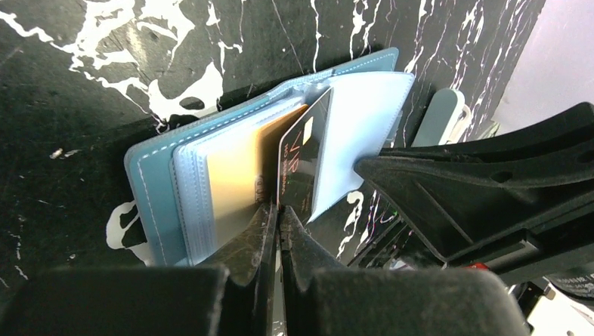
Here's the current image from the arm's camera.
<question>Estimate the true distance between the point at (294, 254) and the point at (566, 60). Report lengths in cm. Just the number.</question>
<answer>55.3</answer>
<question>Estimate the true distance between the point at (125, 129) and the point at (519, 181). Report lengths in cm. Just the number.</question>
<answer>16.8</answer>
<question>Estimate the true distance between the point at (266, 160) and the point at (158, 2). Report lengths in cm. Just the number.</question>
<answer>6.7</answer>
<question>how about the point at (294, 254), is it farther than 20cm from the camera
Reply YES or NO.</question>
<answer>NO</answer>
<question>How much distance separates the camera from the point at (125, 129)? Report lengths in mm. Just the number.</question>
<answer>98</answer>
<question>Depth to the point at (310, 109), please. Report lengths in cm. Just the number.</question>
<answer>14.2</answer>
